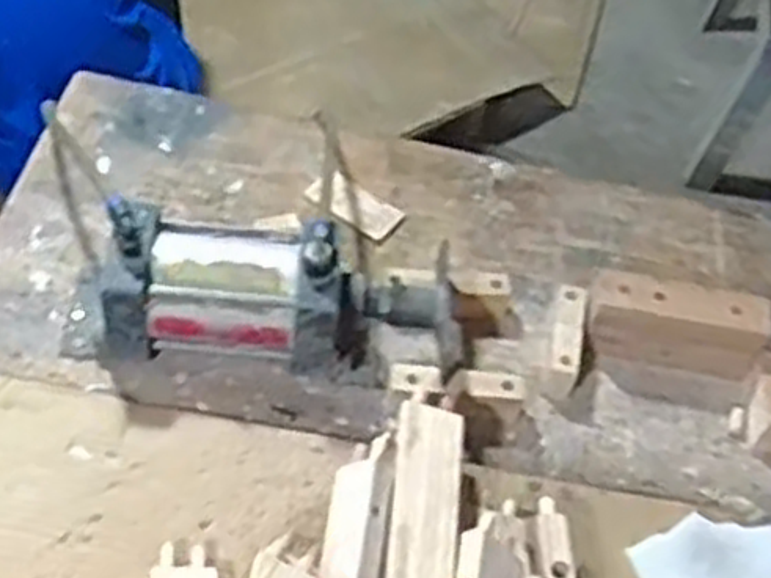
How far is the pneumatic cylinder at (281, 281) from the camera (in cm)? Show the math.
Edges: (101, 274), (451, 297)
Actual span ≈ 28.0 cm
Span in pixels = √((451 − 101)² + (297 − 274)²) = 351 px
Focal length ≈ 1100 px
Depth = focal length × actual span / span in pixels = 1100 × 28.0 / 351 = 87.7 cm
